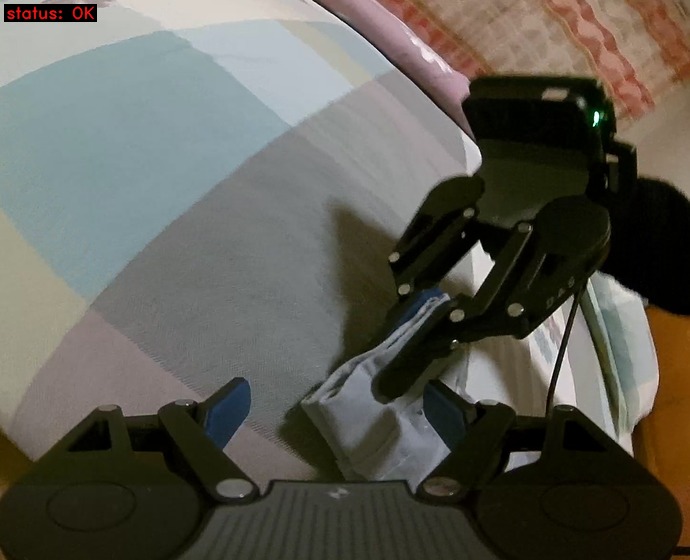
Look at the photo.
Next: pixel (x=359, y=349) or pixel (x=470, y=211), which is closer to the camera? Pixel (x=470, y=211).
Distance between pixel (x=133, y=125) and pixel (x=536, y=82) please Around 22.3 centimetres.
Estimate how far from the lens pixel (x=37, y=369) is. Around 8.8 centimetres.
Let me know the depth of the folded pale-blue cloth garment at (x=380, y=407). Around 15.3 centimetres.
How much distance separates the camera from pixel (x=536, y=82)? Around 13.6 centimetres.
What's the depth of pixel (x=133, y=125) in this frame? Around 17.0 centimetres.
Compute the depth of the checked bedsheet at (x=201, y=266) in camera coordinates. Around 16.0 centimetres.
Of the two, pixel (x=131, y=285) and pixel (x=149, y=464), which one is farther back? Pixel (x=131, y=285).
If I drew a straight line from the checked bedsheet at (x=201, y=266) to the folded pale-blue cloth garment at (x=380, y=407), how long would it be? Around 10.7 centimetres.
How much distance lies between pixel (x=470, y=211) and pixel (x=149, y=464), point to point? Around 16.9 centimetres.
